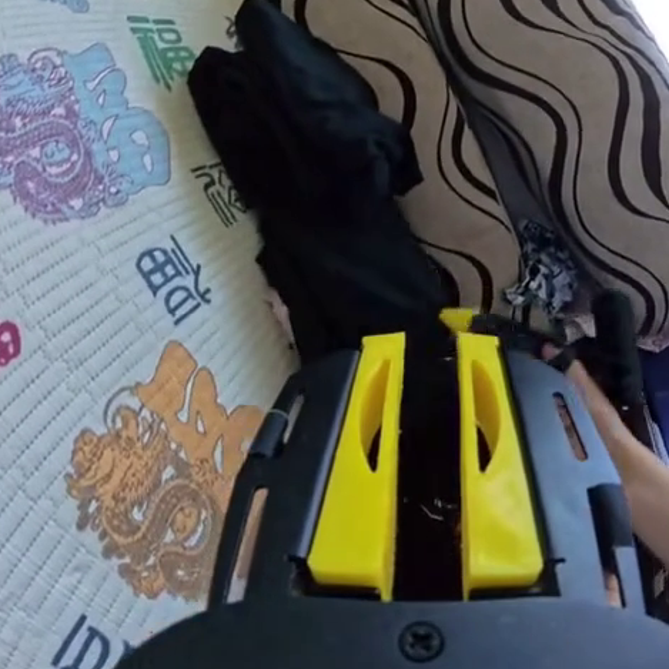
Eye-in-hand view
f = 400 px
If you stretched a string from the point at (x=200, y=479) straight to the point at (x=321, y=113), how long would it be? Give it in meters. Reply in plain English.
Close to 0.351 metres.
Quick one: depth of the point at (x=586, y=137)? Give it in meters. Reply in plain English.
It's about 0.491 metres away.
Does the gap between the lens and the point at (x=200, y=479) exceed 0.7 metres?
No.
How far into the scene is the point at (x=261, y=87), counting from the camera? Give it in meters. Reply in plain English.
Roughly 0.377 metres.
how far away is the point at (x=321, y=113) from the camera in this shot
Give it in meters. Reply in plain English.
It's roughly 0.366 metres from the lens.
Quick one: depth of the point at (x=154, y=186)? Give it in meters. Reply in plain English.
Approximately 0.353 metres.
